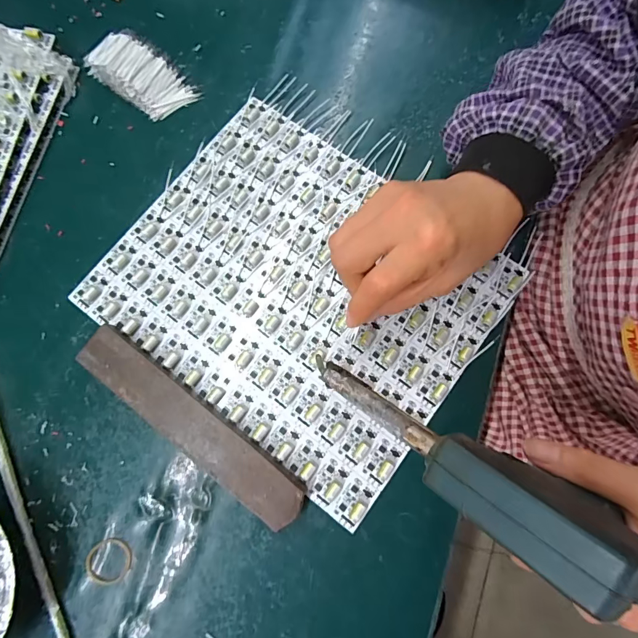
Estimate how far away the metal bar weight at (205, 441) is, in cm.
28.0
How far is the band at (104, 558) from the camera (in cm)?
26.9
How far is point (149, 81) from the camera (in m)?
0.347
